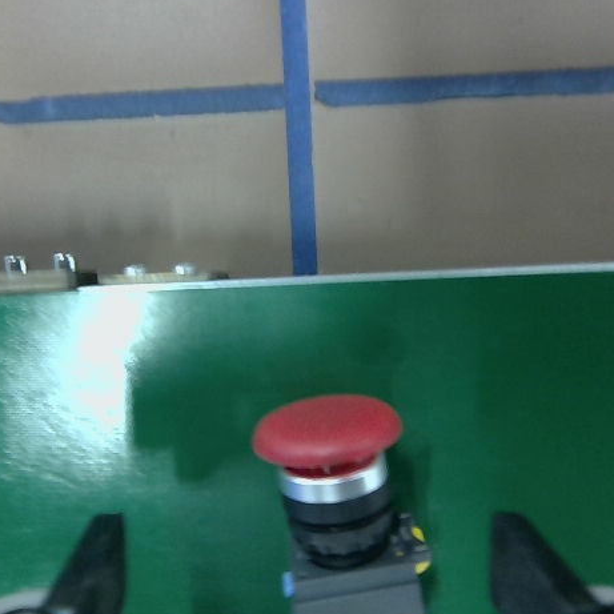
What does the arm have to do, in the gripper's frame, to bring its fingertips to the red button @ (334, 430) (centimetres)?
Right 0.6 cm; up 2.2 cm; forward 1.0 cm.

